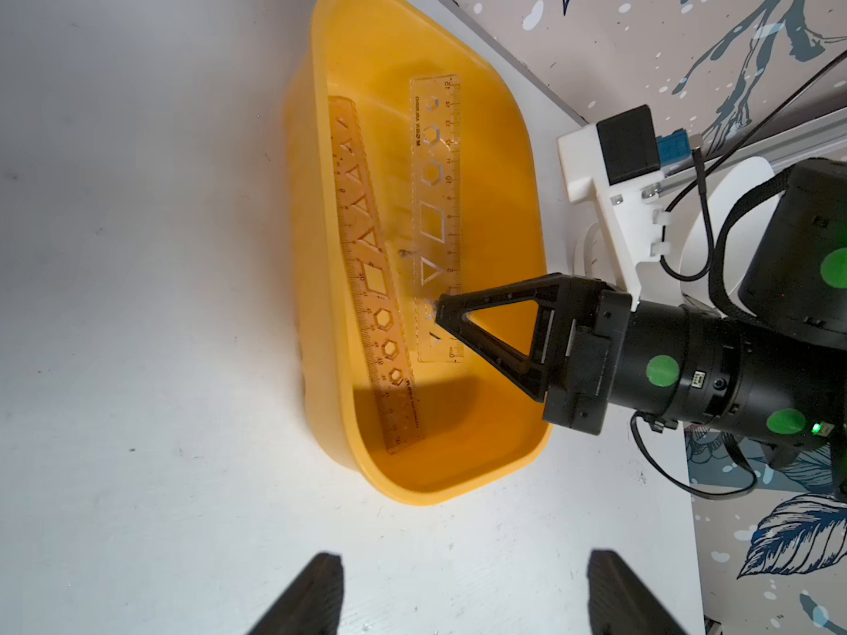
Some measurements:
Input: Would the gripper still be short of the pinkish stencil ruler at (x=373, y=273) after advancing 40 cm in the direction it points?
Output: No.
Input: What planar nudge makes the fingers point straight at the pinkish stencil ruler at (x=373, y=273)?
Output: 6.0 cm to the left, 1.1 cm up.
